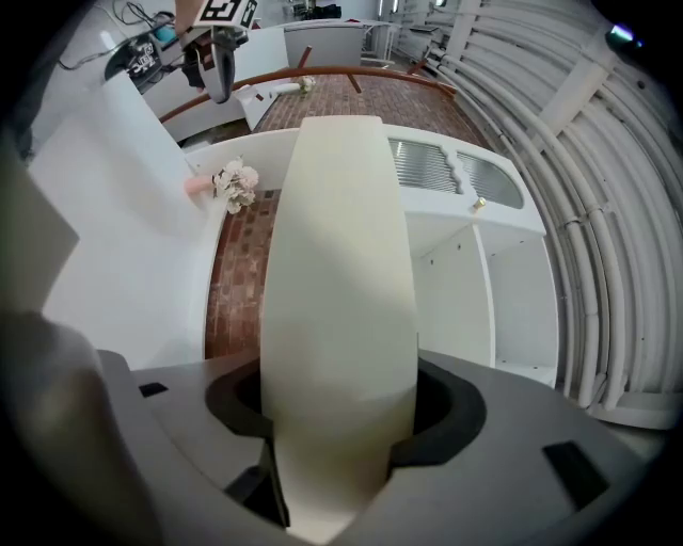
Input: Is pixel <449, 212> or is pixel <305, 156> the farther one from the camera? Tell me briefly.
Output: That's pixel <449, 212>.
Input: Which has the larger distance to the camera, pixel <450, 344> or pixel <336, 300>? Tell me briefly.
Output: Pixel <450, 344>, it's more distant.
Input: closer to camera: pixel <401, 171> or pixel <238, 268>? Tell me briefly.
Output: Closer: pixel <401, 171>
Input: Determine whether pixel <473, 229> is located at a distance greater than 0.1 metres from the camera. Return a boolean.
Output: True
Input: what is distance between pixel <449, 212> and pixel <305, 156>
Measure in metres. Tell me briefly.
Output: I'd say 0.288 metres.
